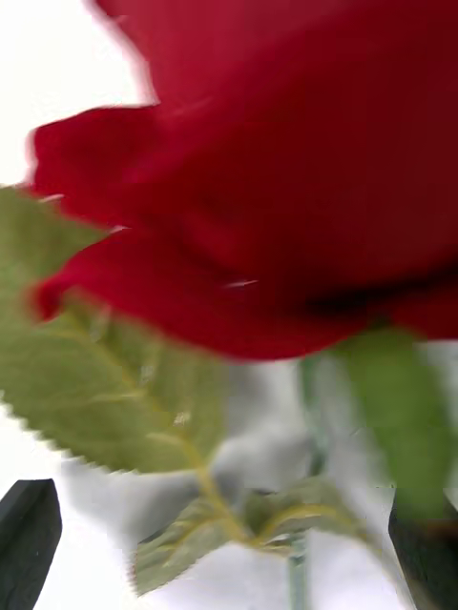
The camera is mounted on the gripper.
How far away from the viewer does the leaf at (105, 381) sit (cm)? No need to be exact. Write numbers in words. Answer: seven centimetres
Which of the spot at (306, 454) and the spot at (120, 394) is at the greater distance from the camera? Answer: the spot at (306, 454)
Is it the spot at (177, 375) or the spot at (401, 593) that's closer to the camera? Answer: the spot at (177, 375)
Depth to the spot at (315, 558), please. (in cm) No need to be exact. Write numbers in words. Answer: twelve centimetres
